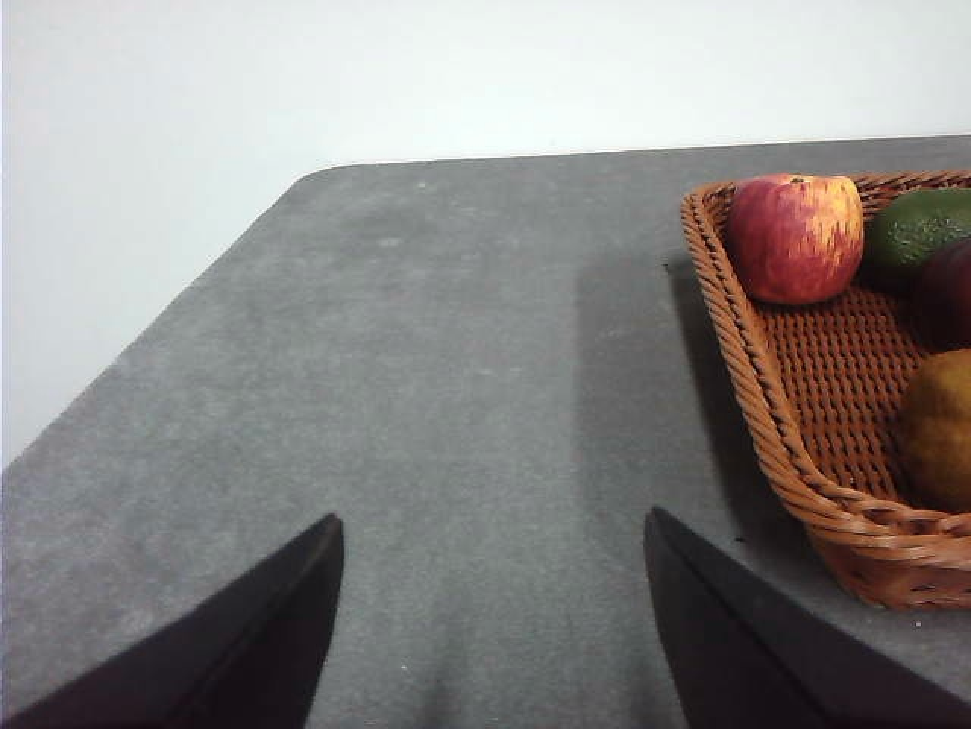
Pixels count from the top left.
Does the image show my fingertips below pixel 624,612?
no
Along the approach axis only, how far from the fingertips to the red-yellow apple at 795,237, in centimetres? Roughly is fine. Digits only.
25
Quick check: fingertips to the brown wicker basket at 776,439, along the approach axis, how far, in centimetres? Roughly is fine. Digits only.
9
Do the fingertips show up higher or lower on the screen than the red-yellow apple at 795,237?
lower
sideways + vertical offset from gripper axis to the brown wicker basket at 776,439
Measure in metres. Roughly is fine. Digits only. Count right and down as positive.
[0.09, 0.03]
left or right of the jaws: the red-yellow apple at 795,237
right
